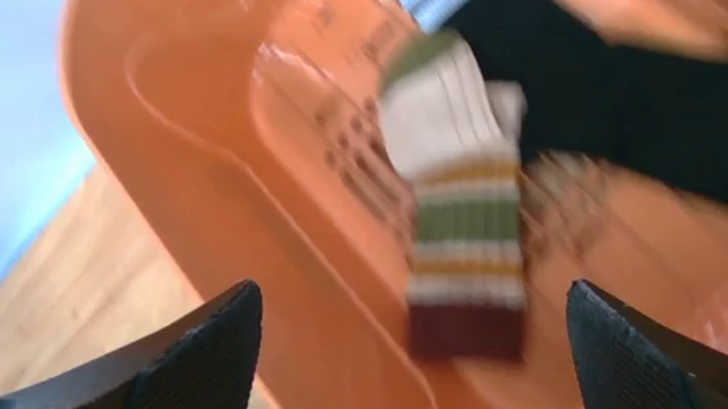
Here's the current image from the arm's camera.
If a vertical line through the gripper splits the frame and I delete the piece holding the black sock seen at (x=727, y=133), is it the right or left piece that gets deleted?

right

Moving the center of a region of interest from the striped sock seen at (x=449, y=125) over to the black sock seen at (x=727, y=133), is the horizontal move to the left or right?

right

